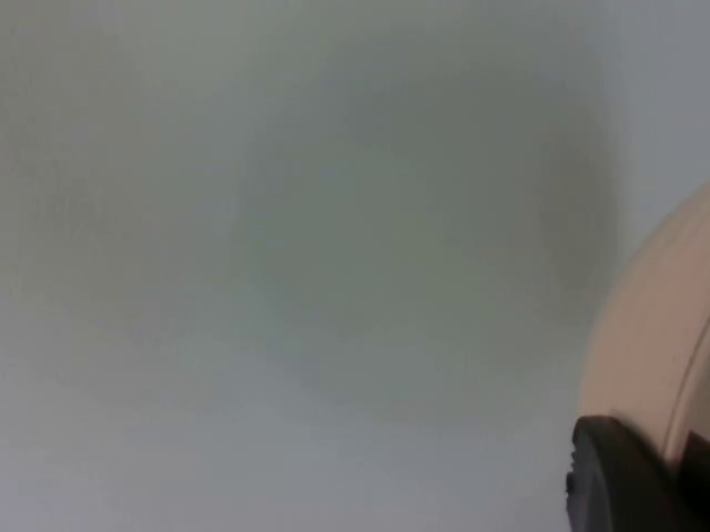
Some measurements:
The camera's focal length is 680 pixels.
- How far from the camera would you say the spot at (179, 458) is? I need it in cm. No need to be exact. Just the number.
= 23
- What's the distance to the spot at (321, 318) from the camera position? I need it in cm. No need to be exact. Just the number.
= 24
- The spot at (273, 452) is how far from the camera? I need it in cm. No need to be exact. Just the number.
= 24
